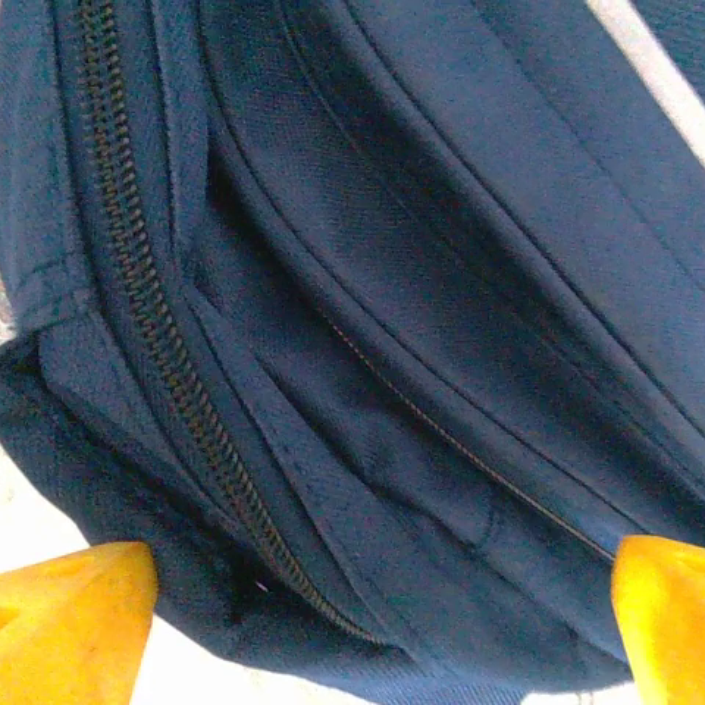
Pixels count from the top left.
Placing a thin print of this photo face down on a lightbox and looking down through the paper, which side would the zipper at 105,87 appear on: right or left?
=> right
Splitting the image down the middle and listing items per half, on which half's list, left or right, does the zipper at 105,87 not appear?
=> right
